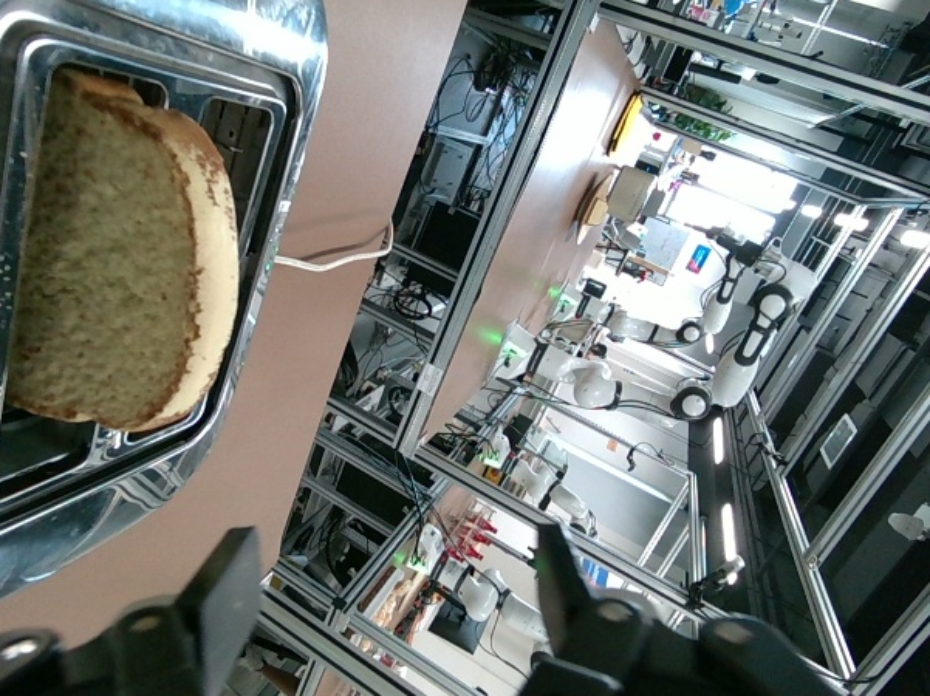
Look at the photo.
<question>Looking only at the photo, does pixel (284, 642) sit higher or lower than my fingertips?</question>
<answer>lower</answer>
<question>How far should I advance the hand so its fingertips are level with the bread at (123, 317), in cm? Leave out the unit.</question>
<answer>1.8</answer>
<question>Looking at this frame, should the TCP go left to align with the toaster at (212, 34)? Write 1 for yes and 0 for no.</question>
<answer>1</answer>
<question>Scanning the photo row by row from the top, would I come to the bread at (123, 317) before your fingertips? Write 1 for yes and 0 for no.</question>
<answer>1</answer>
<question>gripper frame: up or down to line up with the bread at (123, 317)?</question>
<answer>up</answer>
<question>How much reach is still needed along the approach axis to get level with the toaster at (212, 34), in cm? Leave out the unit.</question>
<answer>3.4</answer>
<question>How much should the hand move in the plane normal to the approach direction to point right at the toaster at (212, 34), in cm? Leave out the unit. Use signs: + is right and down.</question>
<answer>(-5.7, -14.6)</answer>
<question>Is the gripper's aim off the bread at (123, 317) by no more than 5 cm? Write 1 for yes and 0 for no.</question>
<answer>0</answer>
